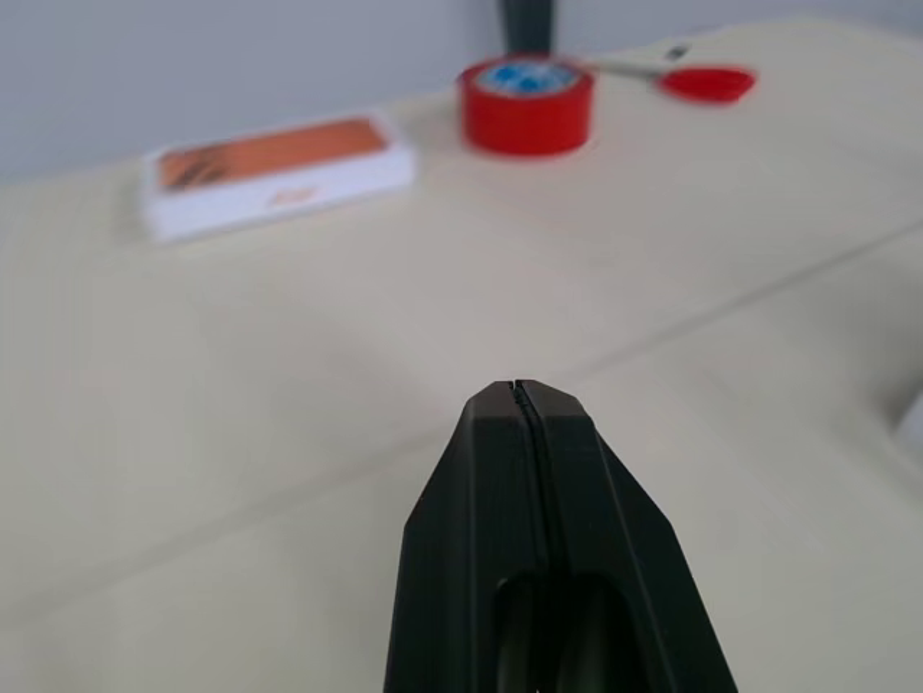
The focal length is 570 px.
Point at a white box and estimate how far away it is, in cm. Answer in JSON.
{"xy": [204, 188], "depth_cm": 38.5}
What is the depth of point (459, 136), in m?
0.506
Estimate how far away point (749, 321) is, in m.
0.297
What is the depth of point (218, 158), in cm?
41.6
